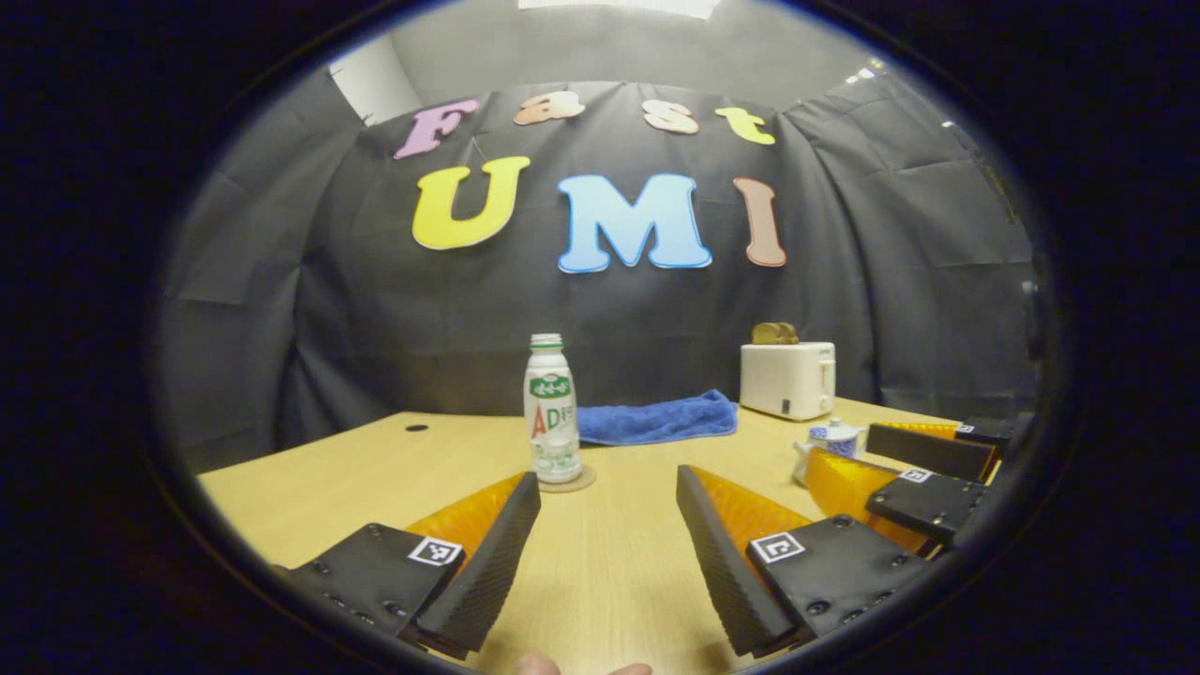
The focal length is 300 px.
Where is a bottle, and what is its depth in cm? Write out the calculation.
Pixel: (551, 427)
Endpoints: (524, 410), (575, 405)
Apparent size = √((575 - 524)² + (410 - 405)²) = 51 px
Real size ≈ 6.0 cm
Distance from the camera = focal length × real size / apparent size = 300 × 6.0 / 51 = 35.3 cm
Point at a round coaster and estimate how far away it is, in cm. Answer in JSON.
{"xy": [585, 479], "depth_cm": 34.3}
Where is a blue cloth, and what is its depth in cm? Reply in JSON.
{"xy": [701, 415], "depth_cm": 52.3}
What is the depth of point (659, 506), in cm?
27.1
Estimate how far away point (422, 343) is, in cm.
64.3
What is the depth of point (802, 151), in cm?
67.4
